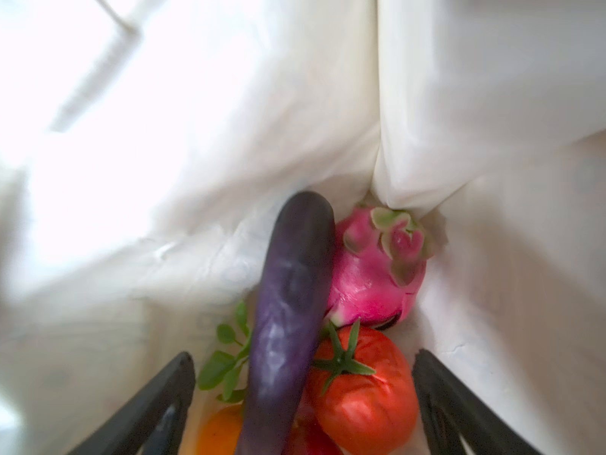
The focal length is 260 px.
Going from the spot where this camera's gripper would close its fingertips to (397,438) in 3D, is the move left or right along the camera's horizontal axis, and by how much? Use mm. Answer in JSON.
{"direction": "right", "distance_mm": 56}

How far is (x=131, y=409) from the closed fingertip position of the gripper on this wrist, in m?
0.052

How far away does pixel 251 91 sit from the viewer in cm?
8.1

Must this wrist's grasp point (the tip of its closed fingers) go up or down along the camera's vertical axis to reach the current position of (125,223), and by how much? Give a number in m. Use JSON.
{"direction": "up", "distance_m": 0.050}

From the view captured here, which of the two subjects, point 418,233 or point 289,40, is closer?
point 289,40

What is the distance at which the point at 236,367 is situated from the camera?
0.642 ft

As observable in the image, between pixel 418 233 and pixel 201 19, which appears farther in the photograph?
pixel 418 233

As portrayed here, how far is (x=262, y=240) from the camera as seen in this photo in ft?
0.554

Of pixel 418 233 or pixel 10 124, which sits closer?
pixel 10 124

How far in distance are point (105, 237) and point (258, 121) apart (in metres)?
0.078

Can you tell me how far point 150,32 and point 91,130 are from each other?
0.034 meters

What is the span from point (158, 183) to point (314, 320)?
4.42 inches

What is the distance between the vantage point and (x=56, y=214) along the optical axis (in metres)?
0.090

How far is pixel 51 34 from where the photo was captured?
59 millimetres

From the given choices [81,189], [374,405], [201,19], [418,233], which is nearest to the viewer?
[201,19]

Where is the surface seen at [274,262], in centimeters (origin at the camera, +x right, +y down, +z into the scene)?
(-1.8, 2.1, 16.4)

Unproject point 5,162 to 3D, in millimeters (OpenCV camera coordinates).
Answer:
(-88, -18, 75)

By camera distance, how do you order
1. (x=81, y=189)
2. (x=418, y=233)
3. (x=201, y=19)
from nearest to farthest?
(x=201, y=19) < (x=81, y=189) < (x=418, y=233)

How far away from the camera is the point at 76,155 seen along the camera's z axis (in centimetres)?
8.1

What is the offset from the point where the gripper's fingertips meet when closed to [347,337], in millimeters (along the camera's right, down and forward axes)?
(32, 25, 88)

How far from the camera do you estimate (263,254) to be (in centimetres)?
17.1

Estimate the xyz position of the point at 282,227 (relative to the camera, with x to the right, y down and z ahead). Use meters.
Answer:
(-0.014, 0.000, 0.170)

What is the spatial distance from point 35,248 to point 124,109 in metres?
0.060

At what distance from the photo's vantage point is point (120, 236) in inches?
4.26

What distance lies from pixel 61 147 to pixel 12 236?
3.5cm

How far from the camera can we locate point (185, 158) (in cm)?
9.2

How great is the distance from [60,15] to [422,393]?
148mm
